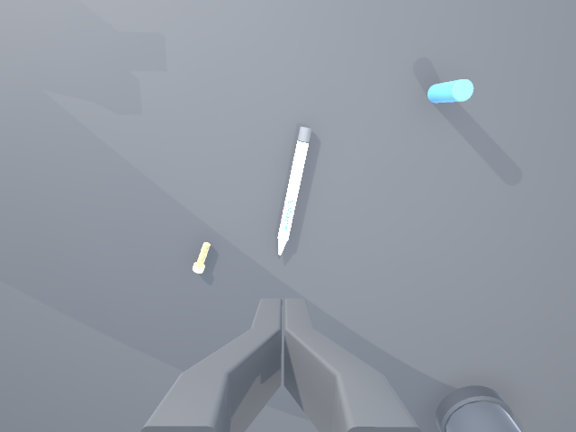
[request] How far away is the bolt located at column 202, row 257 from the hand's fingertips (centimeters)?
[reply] 26.1
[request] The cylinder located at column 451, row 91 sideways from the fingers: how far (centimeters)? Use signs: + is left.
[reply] -13.9
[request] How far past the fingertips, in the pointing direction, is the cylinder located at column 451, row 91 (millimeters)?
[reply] 184
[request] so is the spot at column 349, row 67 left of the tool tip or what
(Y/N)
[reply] N
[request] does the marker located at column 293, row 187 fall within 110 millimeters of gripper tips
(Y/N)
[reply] N
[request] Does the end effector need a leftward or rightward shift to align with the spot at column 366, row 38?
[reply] right
